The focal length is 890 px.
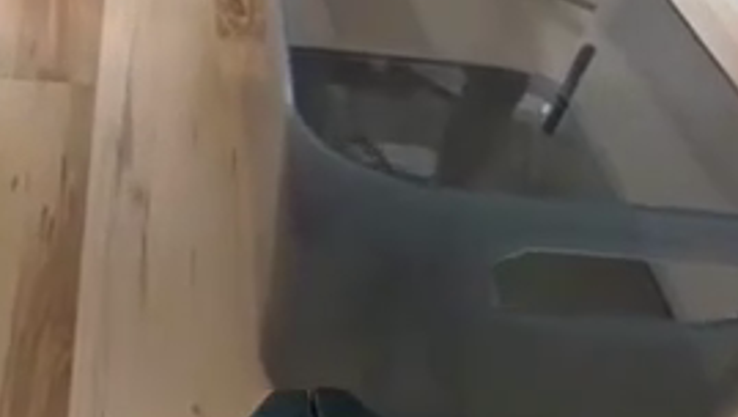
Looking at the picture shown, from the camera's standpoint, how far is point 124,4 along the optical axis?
1.147 ft

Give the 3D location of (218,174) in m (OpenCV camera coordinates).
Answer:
(-0.048, -0.011, 0.280)

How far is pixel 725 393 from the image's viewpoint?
0.703 ft

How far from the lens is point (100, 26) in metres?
0.333

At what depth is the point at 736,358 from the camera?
204 mm

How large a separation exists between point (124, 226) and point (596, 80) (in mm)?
191

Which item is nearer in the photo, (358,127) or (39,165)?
(39,165)

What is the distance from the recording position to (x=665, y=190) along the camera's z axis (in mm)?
317

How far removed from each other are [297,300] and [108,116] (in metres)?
0.135

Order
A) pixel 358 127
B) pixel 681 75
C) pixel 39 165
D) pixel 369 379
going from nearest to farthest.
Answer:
1. pixel 369 379
2. pixel 39 165
3. pixel 681 75
4. pixel 358 127

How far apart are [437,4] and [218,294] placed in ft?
0.539

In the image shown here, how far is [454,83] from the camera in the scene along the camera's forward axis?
0.352 metres

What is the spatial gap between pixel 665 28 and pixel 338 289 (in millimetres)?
171

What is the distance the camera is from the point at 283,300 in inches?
7.67

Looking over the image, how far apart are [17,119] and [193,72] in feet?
0.227

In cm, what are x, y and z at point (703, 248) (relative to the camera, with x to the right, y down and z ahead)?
(6.1, 0.8, 17.4)

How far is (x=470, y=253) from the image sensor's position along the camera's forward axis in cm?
16.7

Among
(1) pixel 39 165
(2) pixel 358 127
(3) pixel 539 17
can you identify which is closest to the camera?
(1) pixel 39 165

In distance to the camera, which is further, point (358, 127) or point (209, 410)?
point (358, 127)

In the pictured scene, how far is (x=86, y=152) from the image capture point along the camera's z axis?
274mm

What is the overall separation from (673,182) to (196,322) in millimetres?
168

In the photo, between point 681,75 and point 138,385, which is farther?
point 681,75

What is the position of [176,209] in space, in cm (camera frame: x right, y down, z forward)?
(-5.8, 0.0, 26.3)
